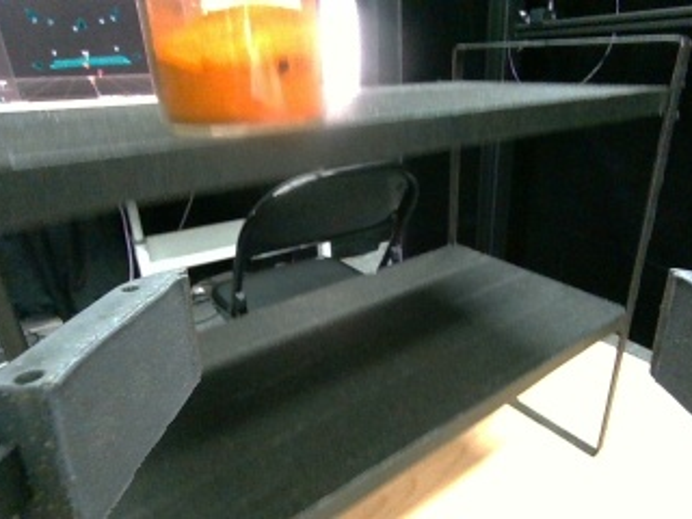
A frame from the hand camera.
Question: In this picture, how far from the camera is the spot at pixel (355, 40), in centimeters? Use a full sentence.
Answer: The spot at pixel (355, 40) has a depth from the camera of 216.9 cm.

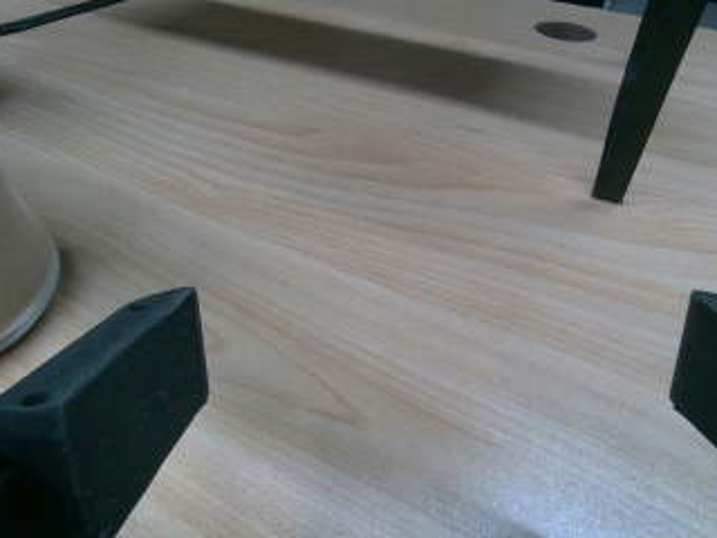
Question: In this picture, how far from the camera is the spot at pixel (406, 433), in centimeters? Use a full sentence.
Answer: The spot at pixel (406, 433) has a depth from the camera of 10.2 cm.

